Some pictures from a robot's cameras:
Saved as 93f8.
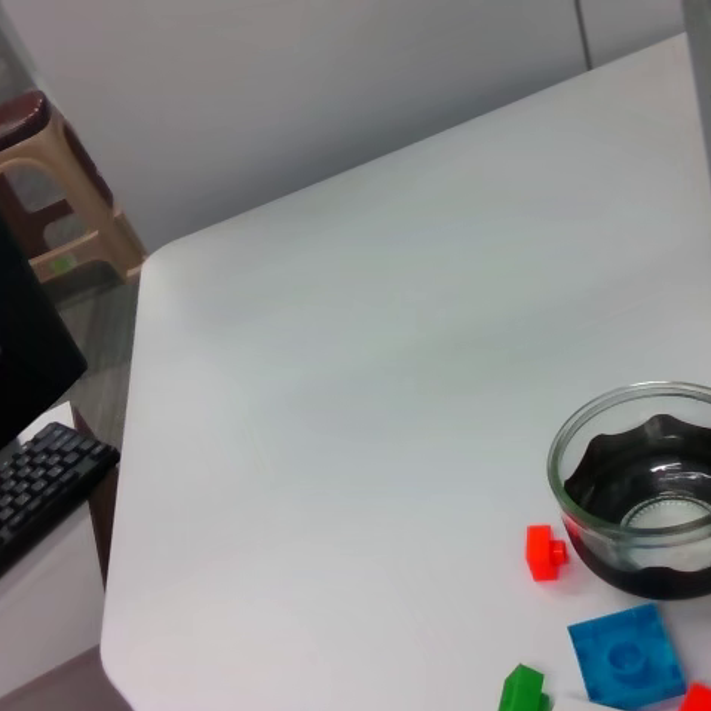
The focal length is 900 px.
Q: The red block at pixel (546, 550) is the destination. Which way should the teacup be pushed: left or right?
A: left
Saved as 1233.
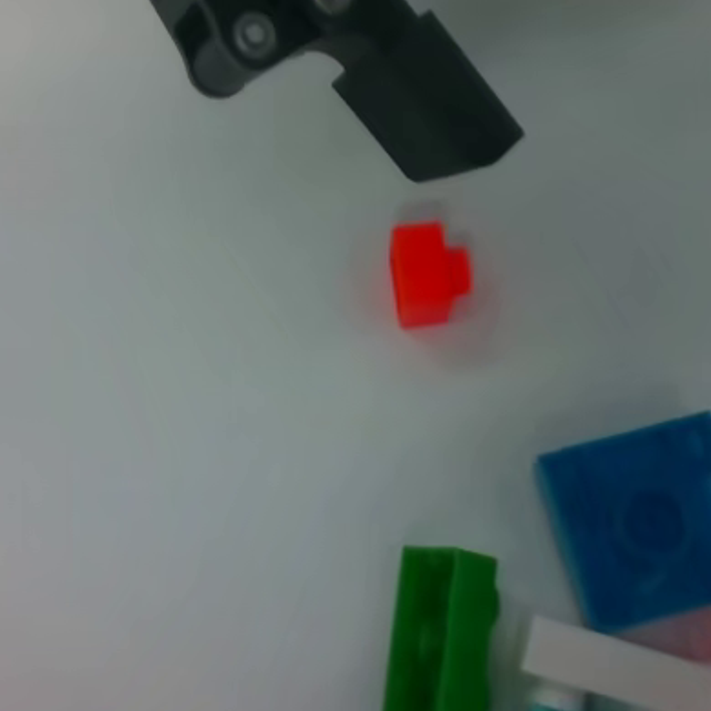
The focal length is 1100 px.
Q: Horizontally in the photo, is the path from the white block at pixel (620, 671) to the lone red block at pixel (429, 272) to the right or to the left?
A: left
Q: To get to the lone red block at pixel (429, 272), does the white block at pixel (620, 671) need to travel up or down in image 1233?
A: up
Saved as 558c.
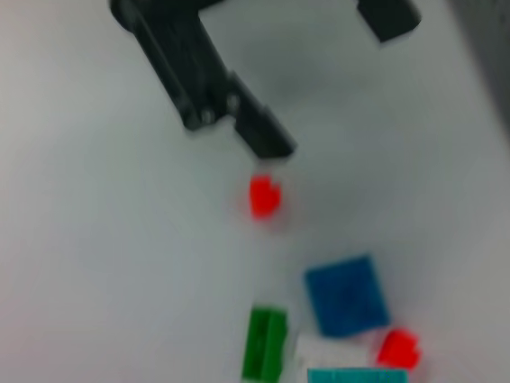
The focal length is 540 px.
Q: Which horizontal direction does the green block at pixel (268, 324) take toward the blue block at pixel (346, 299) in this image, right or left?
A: right
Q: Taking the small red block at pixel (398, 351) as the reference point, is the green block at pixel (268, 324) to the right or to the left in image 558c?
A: left
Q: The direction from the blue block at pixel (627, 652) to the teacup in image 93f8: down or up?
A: up
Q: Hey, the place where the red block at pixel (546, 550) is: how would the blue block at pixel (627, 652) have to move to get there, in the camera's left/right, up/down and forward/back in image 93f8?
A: left by 2.0 centimeters, up by 2.6 centimeters, forward by 4.0 centimeters
